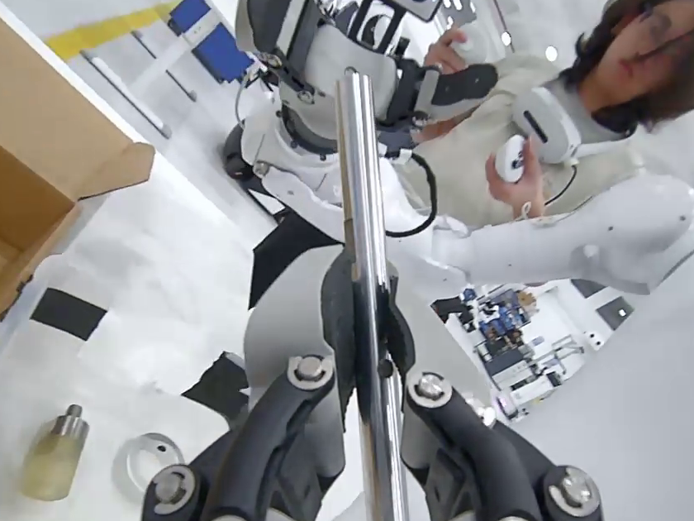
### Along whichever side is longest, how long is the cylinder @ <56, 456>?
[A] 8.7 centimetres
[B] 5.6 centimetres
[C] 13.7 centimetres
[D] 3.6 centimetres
B

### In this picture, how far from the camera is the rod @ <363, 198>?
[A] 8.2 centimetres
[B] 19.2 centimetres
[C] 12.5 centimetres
C

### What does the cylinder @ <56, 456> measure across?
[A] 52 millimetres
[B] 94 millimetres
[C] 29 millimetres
C

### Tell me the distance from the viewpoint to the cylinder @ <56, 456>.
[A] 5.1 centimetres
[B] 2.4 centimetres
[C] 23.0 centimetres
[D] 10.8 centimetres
C

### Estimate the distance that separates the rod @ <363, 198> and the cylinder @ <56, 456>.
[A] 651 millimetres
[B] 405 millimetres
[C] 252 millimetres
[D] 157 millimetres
C

